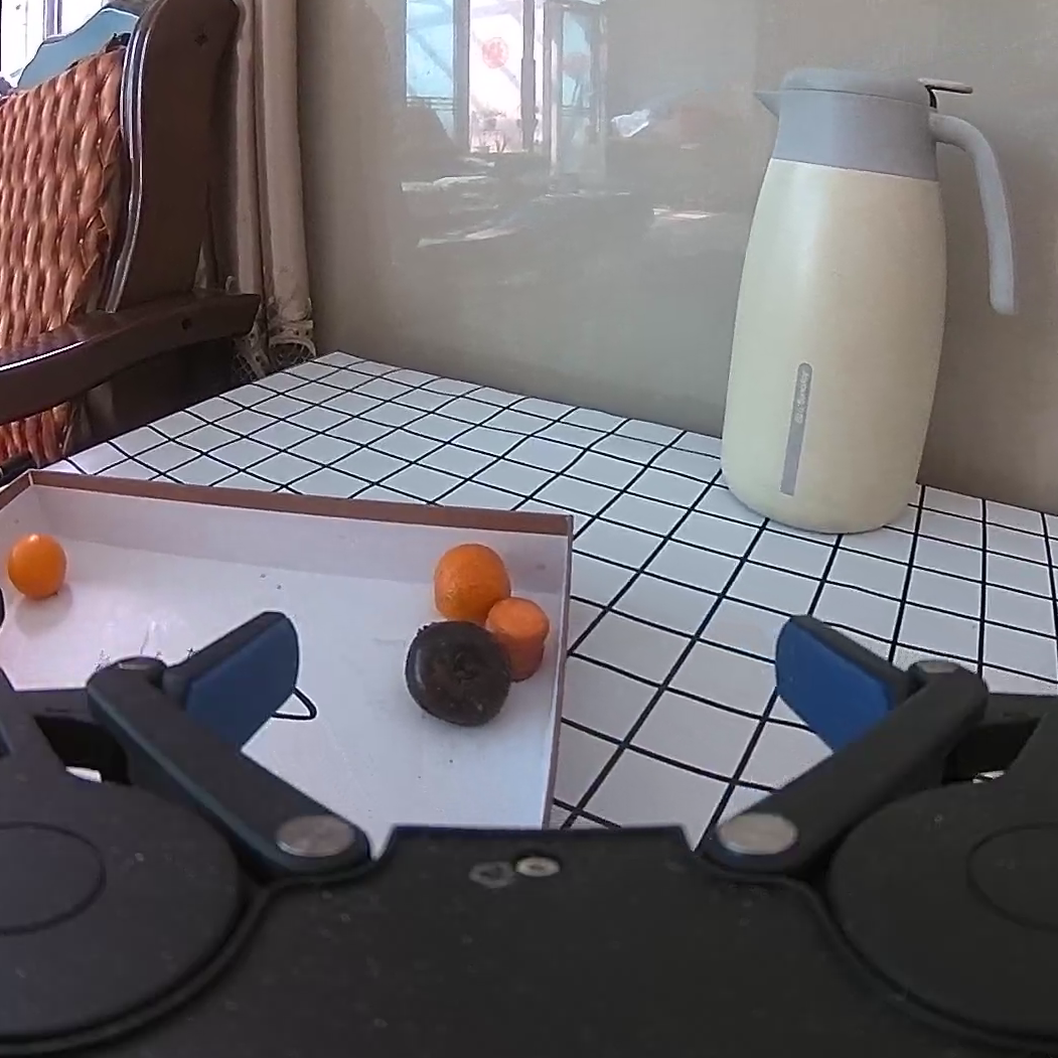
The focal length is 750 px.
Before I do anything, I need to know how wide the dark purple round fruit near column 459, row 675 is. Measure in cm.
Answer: Roughly 4.3 cm.
